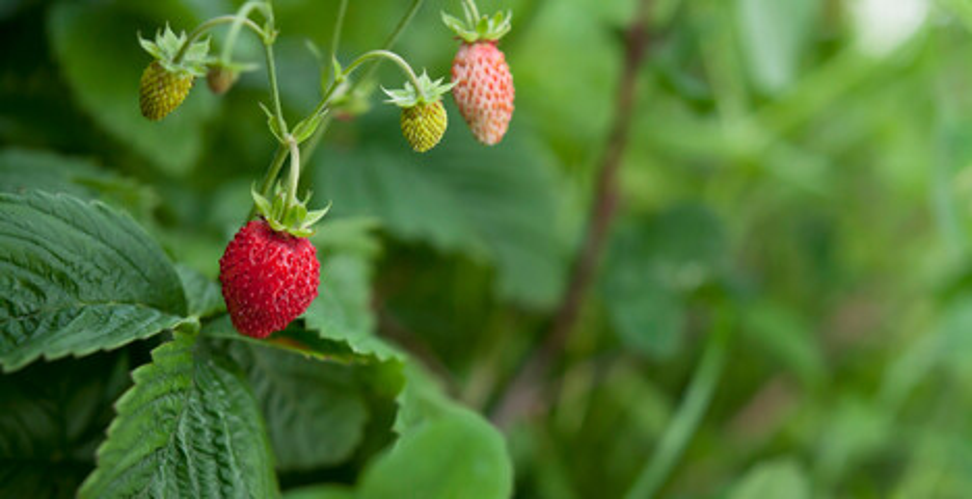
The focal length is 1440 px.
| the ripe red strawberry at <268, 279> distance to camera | 8 inches. |
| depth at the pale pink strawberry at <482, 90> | 8 inches. |
